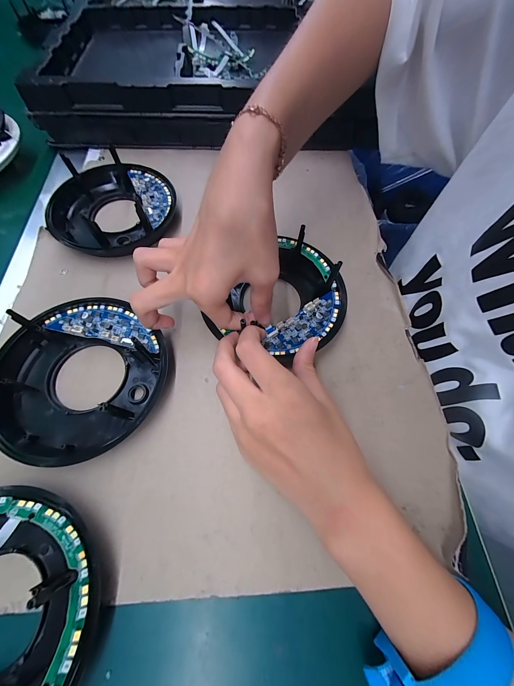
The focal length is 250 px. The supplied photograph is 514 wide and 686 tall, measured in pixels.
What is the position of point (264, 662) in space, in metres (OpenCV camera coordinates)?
(0.004, 0.182, 0.143)

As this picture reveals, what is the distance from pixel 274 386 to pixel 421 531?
144 millimetres

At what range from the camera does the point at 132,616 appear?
14.8cm

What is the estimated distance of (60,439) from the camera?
7.33 inches

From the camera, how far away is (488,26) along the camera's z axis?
0.152 meters

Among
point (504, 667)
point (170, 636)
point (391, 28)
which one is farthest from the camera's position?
point (391, 28)

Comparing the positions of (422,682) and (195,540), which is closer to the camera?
(422,682)

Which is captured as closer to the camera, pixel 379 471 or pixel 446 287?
pixel 379 471

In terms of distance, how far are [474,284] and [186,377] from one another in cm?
23.4

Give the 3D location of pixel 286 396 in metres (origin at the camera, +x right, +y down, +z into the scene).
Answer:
(0.017, 0.032, 0.147)

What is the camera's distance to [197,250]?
0.503 feet

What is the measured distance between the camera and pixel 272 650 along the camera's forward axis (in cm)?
14.6

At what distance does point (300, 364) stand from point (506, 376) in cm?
15.6

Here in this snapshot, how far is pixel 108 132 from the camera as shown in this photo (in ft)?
1.044

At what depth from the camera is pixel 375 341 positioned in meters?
0.226

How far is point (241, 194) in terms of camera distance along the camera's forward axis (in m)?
0.136

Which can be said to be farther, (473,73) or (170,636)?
(473,73)

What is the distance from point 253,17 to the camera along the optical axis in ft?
1.280

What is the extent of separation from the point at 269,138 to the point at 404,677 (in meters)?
0.274

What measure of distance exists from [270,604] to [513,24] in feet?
1.214

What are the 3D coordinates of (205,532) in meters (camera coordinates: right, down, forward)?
(-0.034, 0.125, 0.166)

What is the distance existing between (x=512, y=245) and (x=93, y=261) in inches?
13.60

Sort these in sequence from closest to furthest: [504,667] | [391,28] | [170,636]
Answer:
[504,667], [170,636], [391,28]
